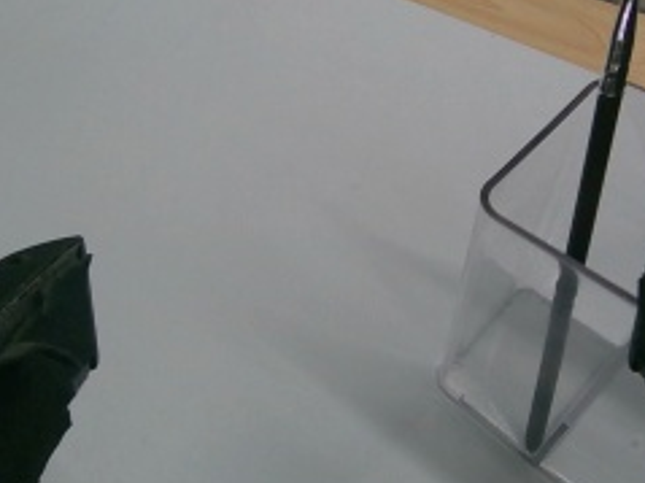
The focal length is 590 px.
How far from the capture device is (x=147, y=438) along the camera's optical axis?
0.680 ft

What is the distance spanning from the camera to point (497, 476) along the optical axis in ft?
0.64

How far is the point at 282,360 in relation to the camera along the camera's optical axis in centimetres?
22.2

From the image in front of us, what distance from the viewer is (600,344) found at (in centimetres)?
13.0

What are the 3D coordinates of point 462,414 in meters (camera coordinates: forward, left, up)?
(0.207, -0.049, -0.060)

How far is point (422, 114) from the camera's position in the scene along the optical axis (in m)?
0.30

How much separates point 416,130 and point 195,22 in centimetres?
16.2

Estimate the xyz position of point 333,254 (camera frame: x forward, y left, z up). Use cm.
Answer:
(25.0, -0.4, -0.6)

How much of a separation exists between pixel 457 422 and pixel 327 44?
8.87 inches

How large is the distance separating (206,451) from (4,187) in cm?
17.4

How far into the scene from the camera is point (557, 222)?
0.20m

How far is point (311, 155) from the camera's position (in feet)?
0.94

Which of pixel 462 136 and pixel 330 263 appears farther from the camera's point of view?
pixel 462 136

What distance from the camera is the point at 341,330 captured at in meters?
0.23

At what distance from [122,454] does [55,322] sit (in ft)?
0.48

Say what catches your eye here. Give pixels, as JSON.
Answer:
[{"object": "clear acrylic holder", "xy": [600, 357]}]

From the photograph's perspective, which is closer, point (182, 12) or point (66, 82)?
point (66, 82)

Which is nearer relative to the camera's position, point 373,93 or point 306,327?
point 306,327
